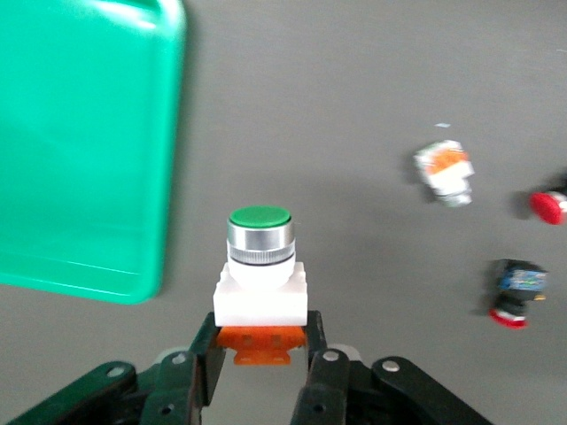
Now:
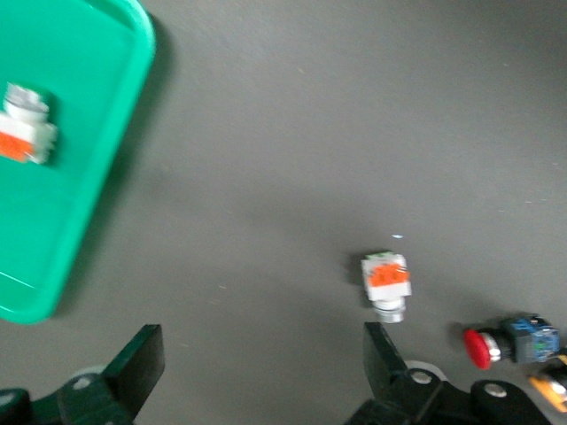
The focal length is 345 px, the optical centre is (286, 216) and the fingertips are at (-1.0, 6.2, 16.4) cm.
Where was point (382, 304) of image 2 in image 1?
[446, 190]
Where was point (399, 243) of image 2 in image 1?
[446, 130]
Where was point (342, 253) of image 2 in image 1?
[394, 157]
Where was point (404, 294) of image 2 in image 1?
[466, 175]
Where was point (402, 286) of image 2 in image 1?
[463, 167]
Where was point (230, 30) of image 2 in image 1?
out of view
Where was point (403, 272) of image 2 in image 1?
[460, 153]
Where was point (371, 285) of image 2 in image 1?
[432, 174]
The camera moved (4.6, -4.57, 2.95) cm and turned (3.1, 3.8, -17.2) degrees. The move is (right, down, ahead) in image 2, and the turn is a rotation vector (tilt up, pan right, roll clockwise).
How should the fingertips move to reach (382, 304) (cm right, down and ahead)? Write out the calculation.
In image 1: (446, 190)
Lens distortion: small
With the camera's turn undone = (446, 190) rotated by (-3.1, -3.8, 17.2) degrees = (417, 253)
Parallax in y = 253 - 304 = -51 px
Pixels from centre = 253 - 216 = 37 px
Depth = (focal length * move down - pixels from centre * move ahead) / parallax = (345 * (-4.57) - 37 * 2.95) / (-51) = (-1576.65 - 109.15) / (-51) = -1685.8 / (-51) = 33.1 cm
Right of the camera = (x - centre x) * depth / focal length = (382 - 286) * 33.1 / 345 = 9.2 cm
Down from the camera = (y - centre y) * depth / focal length = (304 - 216) * 33.1 / 345 = 8.4 cm
From the fingertips = (right, down, depth) - fingertips = (9.2, 8.4, 33.1) - (-1.0, 6.2, 16.4) = (10.2, 2.2, 16.7) cm
Between the fingers? no
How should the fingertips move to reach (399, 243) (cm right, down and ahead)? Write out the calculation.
In image 1: (446, 130)
Lens distortion: small
With the camera's turn undone = (446, 130) rotated by (-3.1, -3.8, 17.2) degrees = (433, 197)
Parallax in y = 197 - 243 = -46 px
Pixels from centre = 197 - 216 = -19 px
Depth = (focal length * move down - pixels from centre * move ahead) / parallax = (345 * (-4.57) - (-19) * 2.95) / (-46) = (-1576.65 - (-56.05)) / (-46) = -1520.6 / (-46) = 33.1 cm
Right of the camera = (x - centre x) * depth / focal length = (399 - 286) * 33.1 / 345 = 10.8 cm
Down from the camera = (y - centre y) * depth / focal length = (243 - 216) * 33.1 / 345 = 2.6 cm
From the fingertips = (right, down, depth) - fingertips = (10.8, 2.6, 33.1) - (-1.0, 6.2, 16.4) = (11.8, -3.6, 16.7) cm
Between the fingers? no
